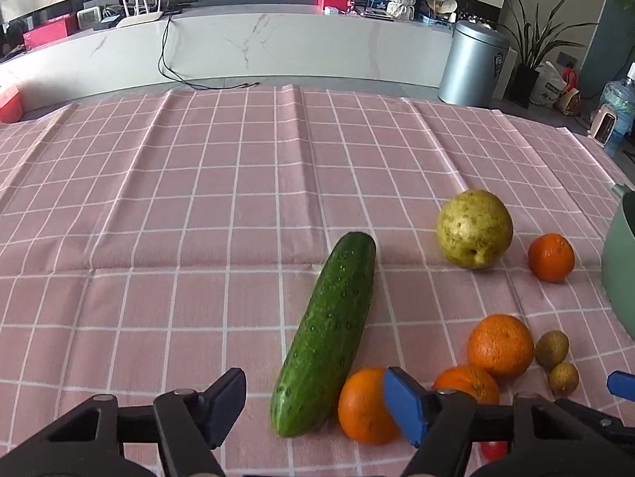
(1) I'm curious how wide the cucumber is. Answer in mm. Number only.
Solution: 37
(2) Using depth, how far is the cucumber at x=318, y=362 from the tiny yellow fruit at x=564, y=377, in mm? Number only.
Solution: 181
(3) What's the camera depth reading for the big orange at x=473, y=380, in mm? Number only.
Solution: 197
